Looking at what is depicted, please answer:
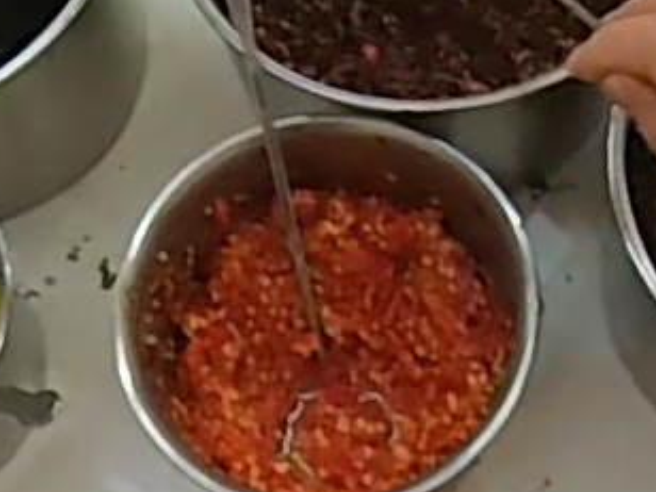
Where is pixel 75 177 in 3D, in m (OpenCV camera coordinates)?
(-0.128, -0.035, 0.624)

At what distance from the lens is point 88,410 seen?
22.49 inches

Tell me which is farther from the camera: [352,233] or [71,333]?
[71,333]

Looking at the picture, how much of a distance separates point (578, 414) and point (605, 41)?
0.755 feet

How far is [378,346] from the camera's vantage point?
53.9 cm

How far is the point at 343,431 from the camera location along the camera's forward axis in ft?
1.762

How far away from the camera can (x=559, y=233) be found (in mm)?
587

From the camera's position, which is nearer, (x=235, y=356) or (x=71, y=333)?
(x=235, y=356)

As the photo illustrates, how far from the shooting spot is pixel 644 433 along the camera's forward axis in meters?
0.547

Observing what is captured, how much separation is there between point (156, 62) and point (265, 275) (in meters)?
0.173

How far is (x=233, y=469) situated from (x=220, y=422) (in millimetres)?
23

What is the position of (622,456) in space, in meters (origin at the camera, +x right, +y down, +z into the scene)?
(0.129, 0.092, 0.544)

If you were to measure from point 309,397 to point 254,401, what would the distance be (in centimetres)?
2.5

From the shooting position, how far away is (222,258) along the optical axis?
53.4 cm

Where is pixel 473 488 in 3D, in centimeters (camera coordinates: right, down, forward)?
(6.4, 10.6, 54.5)

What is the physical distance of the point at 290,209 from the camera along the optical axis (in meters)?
0.524

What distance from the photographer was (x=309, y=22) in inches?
24.23

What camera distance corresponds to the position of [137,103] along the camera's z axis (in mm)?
639

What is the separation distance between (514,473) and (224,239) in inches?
6.43

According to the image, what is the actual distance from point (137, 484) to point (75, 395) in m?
0.052
